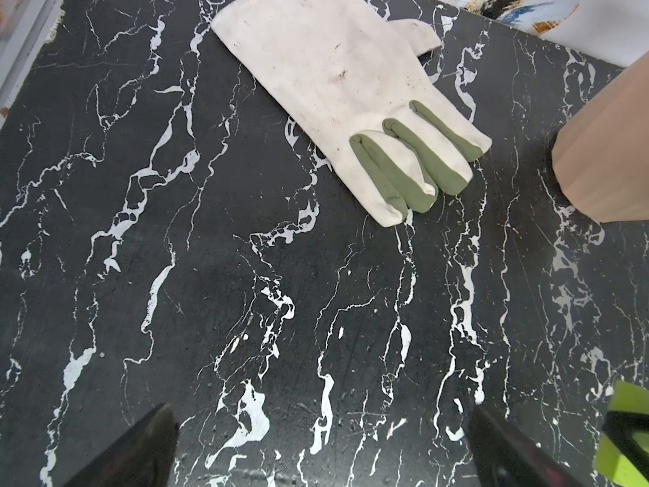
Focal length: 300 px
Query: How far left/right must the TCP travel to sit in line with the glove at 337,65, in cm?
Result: Best guess: 1.0 cm right.
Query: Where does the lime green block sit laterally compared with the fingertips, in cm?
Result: 20.0 cm right, roughly.
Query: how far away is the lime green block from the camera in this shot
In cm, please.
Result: Around 19.7 cm.
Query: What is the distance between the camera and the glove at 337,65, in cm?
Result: 28.3 cm, roughly.
